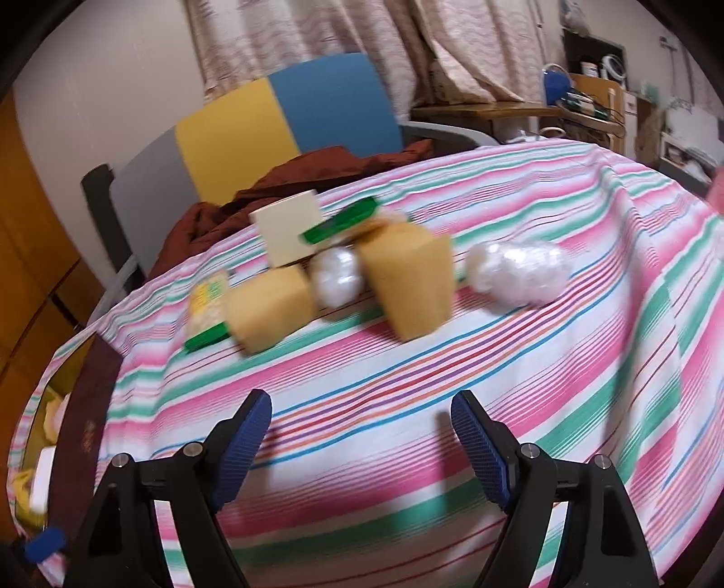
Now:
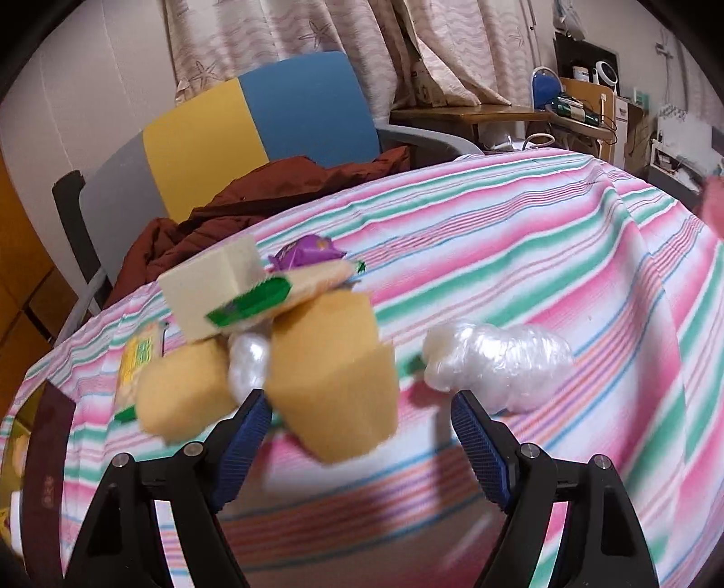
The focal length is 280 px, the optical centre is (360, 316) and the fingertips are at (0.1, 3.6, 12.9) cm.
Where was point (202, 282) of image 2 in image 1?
[294, 212]
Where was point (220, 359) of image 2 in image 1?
[303, 276]
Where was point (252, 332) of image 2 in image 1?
[339, 246]
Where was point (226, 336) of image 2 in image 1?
[310, 257]
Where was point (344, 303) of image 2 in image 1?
[408, 228]
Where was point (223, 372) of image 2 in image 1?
[308, 284]
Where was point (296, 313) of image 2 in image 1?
[372, 234]
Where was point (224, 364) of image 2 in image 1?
[307, 279]
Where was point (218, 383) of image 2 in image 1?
[304, 291]
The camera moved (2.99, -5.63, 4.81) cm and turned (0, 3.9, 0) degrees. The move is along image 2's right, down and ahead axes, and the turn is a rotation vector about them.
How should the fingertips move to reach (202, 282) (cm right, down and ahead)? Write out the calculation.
Same point in image 1: (294, 212)
Lens distortion: too large to triangulate
Depth by eye ≈ 14.7 cm
Right of the camera ≈ -9.4 cm
Down from the camera ≈ -2.1 cm
From the fingertips = (right, down, depth) - fingertips = (-9.4, -2.1, 14.7) - (0.1, 3.6, 12.9) = (-9.5, -5.7, 1.8) cm
If I closed now, would that point be between the fingertips? no
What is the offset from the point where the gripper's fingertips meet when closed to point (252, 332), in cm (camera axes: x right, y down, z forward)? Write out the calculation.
Same point in image 1: (339, 246)
Lens distortion: small
Without the rotation = (339, 246) rotated by (0, -3.9, 0) degrees = (320, 245)
Disparity in y = 245 - 332 = -87 px
Pixels from centre = 245 - 316 = -71 px
Depth = (focal length · move down - pixels from centre · move ahead) / disparity = (280 · (-5.63) - (-71) · 4.81) / (-87) = (-1576.4 - (-341.51)) / (-87) = -1234.89 / (-87) = 14.2 cm
Right of the camera ≈ -5.8 cm
Down from the camera ≈ 0.8 cm
From the fingertips = (right, down, depth) - fingertips = (-5.8, 0.8, 14.2) - (0.1, 3.6, 12.9) = (-5.9, -2.8, 1.3) cm
If I closed now, would that point be between the fingertips? no
